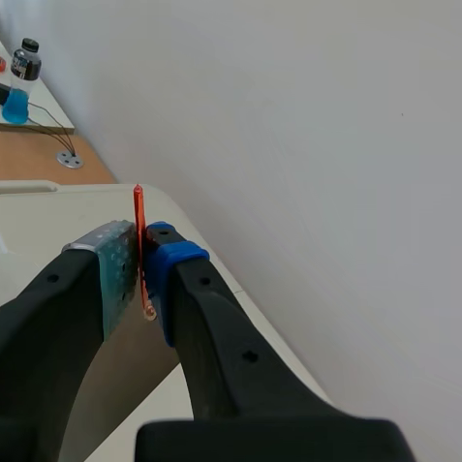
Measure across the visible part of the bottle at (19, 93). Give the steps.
Actual span ≈ 22.7 cm
Endpoints: (13, 123), (31, 40)
Apparent span = √((31 − 13)² + (123 − 40)²) = 85 px
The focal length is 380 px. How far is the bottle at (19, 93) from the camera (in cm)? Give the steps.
Distance from the camera = focal length × actual span / apparent span = 380 × 22.7 / 85 = 101.5 cm
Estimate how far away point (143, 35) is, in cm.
93.0
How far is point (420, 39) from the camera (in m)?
0.530
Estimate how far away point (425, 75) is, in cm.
53.1
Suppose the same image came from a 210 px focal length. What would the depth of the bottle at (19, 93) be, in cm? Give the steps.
Distance from the camera = focal length × actual span / apparent span = 210 × 22.7 / 85 = 56.1 cm
